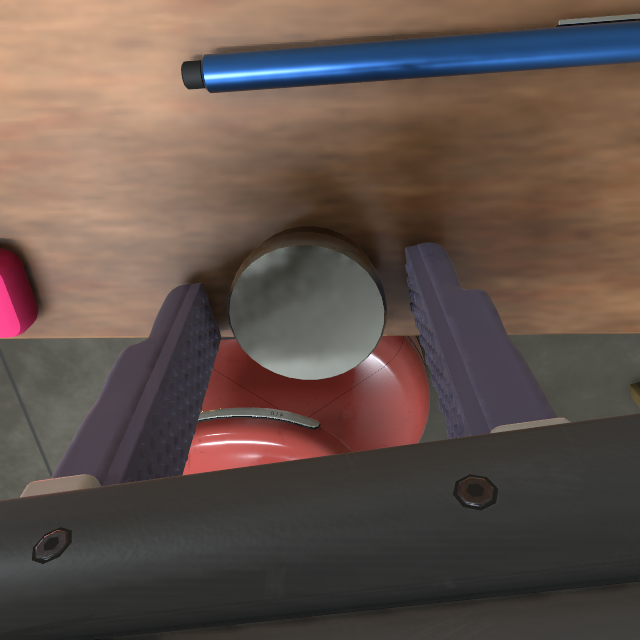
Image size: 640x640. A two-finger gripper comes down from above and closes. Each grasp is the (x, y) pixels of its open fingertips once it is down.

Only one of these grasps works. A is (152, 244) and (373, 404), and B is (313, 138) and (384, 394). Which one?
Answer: B

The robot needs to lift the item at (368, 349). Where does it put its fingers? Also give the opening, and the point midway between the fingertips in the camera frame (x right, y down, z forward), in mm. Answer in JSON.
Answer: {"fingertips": [[308, 150], [311, 403]], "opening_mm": 81, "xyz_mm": [-3, -7, 151]}

